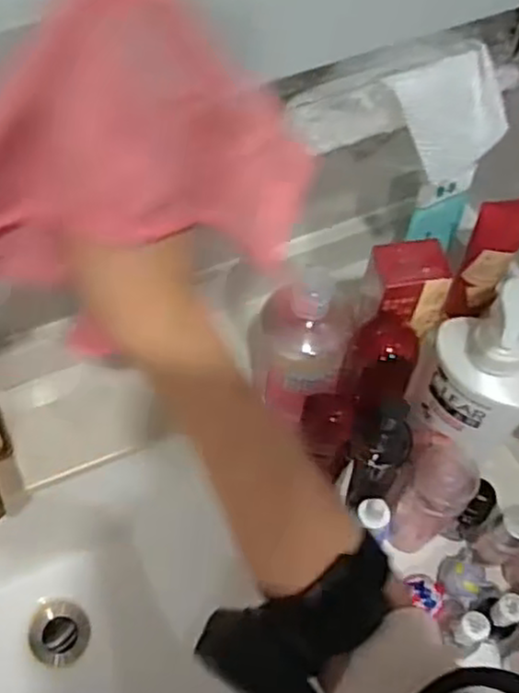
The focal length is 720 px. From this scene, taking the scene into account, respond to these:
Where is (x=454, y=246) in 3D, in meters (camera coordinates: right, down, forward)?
(0.178, -0.091, 0.677)

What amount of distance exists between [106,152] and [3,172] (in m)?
0.043

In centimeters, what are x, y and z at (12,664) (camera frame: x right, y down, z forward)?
(-23.9, 30.7, 66.2)

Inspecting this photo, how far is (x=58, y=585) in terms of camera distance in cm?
69.1

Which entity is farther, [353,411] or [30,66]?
[353,411]

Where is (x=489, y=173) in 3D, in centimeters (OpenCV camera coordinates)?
(19.4, -14.6, 63.1)

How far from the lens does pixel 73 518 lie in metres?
0.706

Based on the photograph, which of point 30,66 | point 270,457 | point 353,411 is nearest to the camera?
point 30,66

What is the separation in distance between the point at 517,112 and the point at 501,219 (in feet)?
0.338

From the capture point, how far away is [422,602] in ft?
1.775

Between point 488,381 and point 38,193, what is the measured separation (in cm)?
32.2

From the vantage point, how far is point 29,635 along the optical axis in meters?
0.677

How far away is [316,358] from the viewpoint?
1.747 feet

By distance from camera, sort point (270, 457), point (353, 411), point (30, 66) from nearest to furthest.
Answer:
point (30, 66) → point (270, 457) → point (353, 411)

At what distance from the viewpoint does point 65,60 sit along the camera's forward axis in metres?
0.269

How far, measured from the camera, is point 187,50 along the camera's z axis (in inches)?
11.37

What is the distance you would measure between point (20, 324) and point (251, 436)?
32.9cm

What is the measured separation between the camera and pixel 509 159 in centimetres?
61.8

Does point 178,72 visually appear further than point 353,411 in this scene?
No

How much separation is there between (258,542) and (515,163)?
419 millimetres

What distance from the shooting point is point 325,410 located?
50.9 centimetres

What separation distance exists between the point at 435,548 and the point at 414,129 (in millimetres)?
339

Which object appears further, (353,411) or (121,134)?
(353,411)
